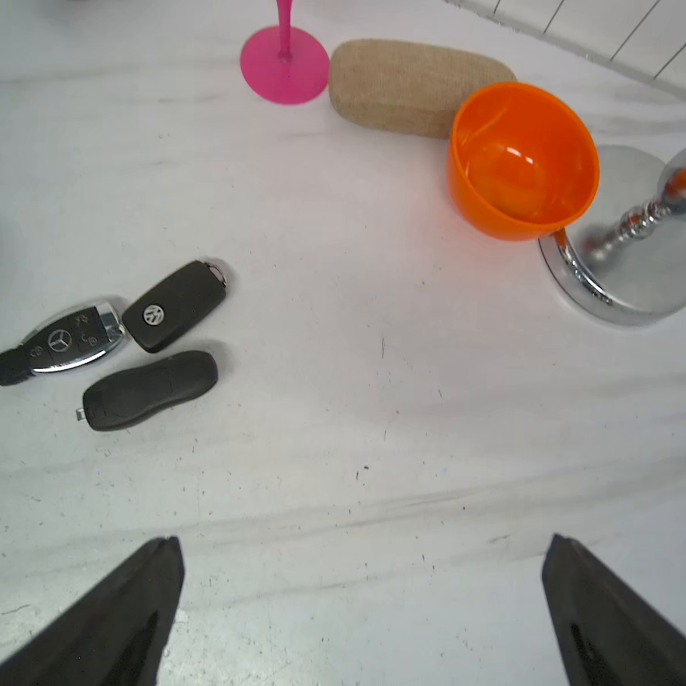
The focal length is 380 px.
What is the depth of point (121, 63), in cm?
33.9
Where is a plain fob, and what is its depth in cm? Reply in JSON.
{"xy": [150, 388], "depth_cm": 26.8}
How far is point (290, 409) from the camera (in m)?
0.29
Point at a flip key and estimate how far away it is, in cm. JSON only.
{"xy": [175, 309], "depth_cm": 28.7}
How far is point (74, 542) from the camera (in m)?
0.26
